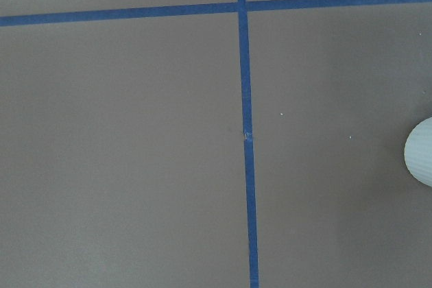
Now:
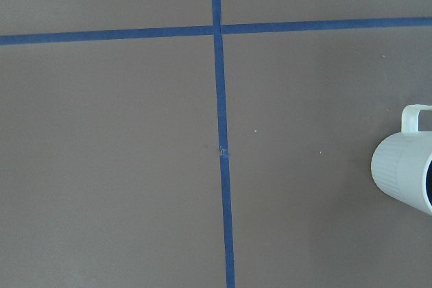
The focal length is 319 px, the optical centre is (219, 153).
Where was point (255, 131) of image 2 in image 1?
[281, 114]
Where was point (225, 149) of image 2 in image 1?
[249, 133]
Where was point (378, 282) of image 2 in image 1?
[409, 274]
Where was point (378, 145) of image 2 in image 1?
[413, 129]
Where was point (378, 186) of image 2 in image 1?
[411, 172]
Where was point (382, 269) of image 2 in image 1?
[413, 260]
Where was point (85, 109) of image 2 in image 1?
[105, 91]
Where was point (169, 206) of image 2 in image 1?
[191, 191]
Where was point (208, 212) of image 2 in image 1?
[231, 199]
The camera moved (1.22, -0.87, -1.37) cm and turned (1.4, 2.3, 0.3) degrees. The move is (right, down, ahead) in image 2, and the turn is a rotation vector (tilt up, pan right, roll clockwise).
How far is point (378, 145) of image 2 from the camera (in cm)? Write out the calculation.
Match in image 1: (413, 129)
Lens distortion: small
Without the rotation = (413, 129) rotated by (-1.4, -2.3, -0.3) degrees = (395, 136)
Shift in x = 395 - 378 = 17 px
Pixels from centre = 395 - 219 = 176 px
Depth = (focal length · move right - pixels from centre · move ahead) / shift = (319 · 1.22 - 176 · (-1.37)) / 17 = (389.18 - (-241.12)) / 17 = 630.3 / 17 = 37.1 cm
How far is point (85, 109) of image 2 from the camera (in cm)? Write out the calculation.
Match in image 1: (105, 91)
Lens distortion: small
Without the rotation = (105, 91) rotated by (-1.4, -2.3, -0.3) degrees = (91, 99)
Shift in y = 99 - 109 = -10 px
Pixels from centre = 99 - 153 = -54 px
Depth = (focal length · move down - pixels from centre · move ahead) / shift = (319 · (-0.87) - (-54) · (-1.37)) / (-10) = (-277.53 - 73.98) / (-10) = -351.51 / (-10) = 35.2 cm
